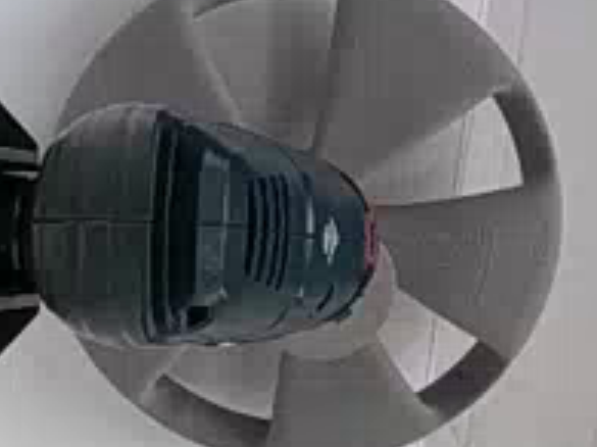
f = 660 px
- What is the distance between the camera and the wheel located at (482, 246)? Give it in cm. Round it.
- 35 cm.
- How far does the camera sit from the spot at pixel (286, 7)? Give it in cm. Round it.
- 38 cm.
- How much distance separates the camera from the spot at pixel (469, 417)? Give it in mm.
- 1137 mm.
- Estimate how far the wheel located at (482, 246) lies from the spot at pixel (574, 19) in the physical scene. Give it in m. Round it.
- 0.80 m.
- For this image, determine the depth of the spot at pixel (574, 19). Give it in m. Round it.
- 1.01 m.
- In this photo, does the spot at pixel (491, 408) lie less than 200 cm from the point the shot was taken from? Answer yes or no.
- Yes.
